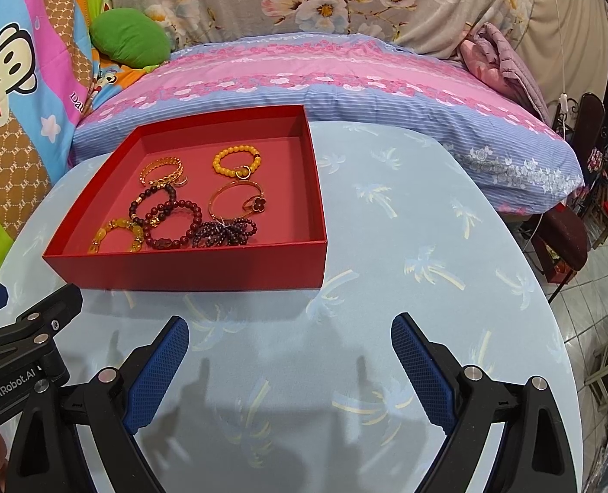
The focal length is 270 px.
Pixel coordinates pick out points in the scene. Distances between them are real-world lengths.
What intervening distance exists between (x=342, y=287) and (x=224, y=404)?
116mm

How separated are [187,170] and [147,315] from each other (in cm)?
19.2

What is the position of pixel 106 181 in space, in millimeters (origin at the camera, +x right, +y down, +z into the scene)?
(-230, -77, 246)

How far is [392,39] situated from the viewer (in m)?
0.872

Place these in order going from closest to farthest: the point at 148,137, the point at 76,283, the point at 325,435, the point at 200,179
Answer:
1. the point at 325,435
2. the point at 76,283
3. the point at 200,179
4. the point at 148,137

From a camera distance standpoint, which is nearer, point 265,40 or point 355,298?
point 355,298

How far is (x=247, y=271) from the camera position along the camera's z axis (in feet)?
0.565

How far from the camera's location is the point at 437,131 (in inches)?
16.15

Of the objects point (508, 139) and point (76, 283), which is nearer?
point (76, 283)

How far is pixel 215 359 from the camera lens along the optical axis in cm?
15.8

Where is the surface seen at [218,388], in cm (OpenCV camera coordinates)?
(-5.3, 9.0, 14.5)

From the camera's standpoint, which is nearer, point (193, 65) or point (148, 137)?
point (148, 137)

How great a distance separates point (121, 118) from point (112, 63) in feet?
1.591

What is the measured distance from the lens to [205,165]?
304 millimetres

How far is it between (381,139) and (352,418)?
1.114ft

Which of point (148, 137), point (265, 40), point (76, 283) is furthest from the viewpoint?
point (265, 40)

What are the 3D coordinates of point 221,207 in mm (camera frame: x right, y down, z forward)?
(-81, -39, 252)

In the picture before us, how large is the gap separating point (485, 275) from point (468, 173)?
33.9cm

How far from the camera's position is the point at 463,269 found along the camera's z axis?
0.203 meters

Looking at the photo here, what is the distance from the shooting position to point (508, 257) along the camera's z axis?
21.2 centimetres

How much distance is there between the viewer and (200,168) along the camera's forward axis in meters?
0.299

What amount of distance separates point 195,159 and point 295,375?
0.285 m

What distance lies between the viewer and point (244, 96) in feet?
1.271
